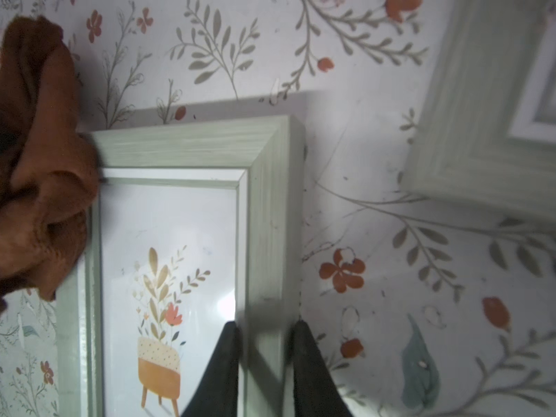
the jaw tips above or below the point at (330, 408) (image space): above
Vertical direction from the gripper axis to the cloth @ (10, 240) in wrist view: up
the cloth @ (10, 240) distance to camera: 10.4 cm
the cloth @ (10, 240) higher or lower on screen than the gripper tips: higher
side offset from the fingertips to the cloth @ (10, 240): left by 11.5 cm
